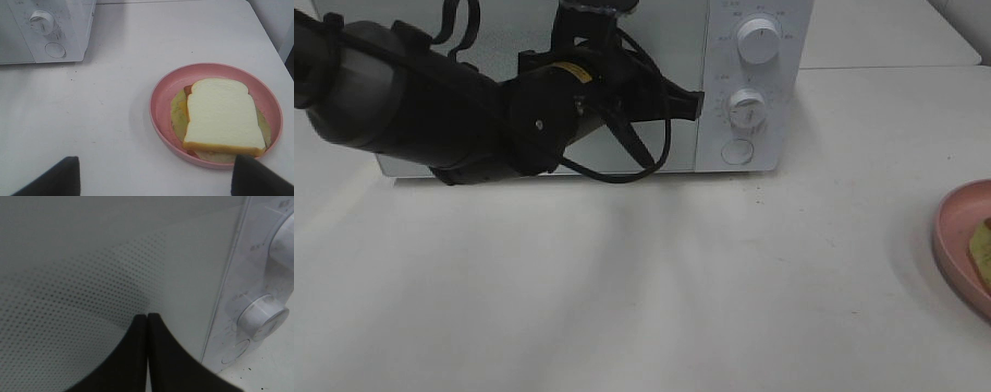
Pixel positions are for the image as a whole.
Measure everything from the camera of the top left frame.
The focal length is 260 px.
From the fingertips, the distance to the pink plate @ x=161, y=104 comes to 13 in.
